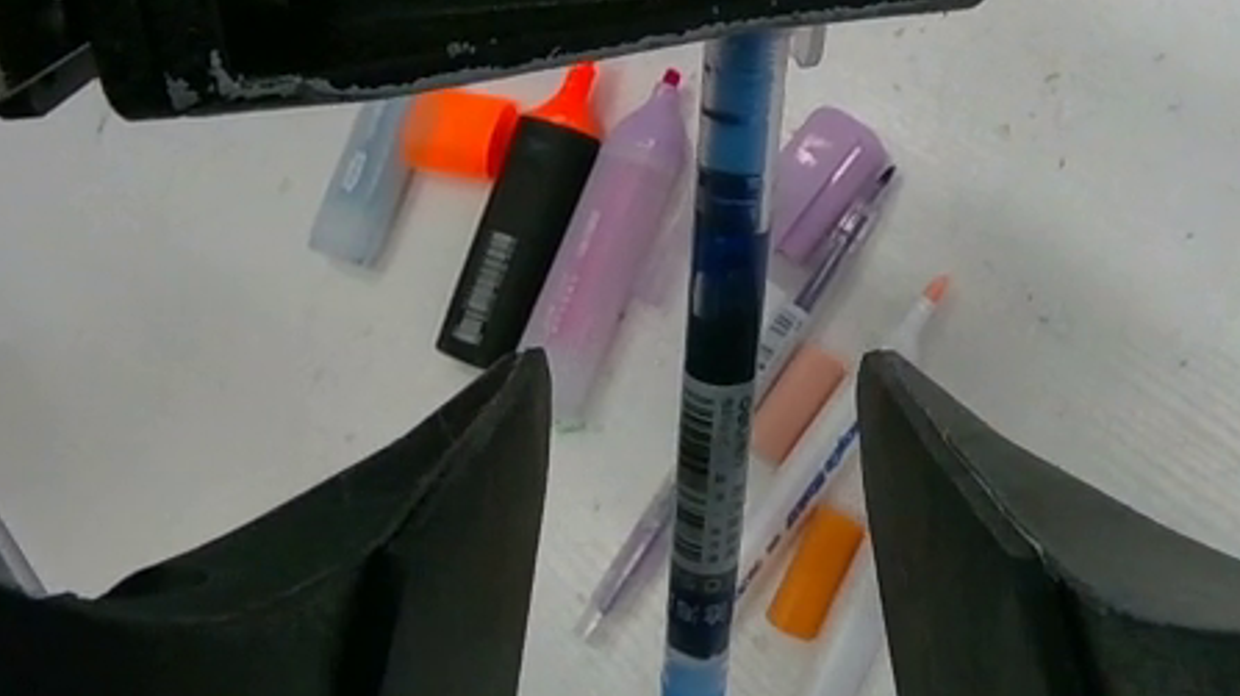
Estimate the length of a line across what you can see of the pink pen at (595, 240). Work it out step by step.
Actual size ≈ 2.2 cm
Endpoints: (569, 230), (644, 260)
Size in the image = √((644 − 569)² + (260 − 230)²) = 81 px
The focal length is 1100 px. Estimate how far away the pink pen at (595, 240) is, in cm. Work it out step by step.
Distance from the camera = focal length × actual size / size in the image = 1100 × 2.2 / 81 = 29.9 cm
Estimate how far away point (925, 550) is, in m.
0.103
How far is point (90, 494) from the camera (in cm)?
35.2
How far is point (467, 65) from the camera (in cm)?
10.1
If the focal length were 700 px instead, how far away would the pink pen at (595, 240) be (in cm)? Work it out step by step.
Distance from the camera = focal length × actual size / size in the image = 700 × 2.2 / 81 = 19.0 cm
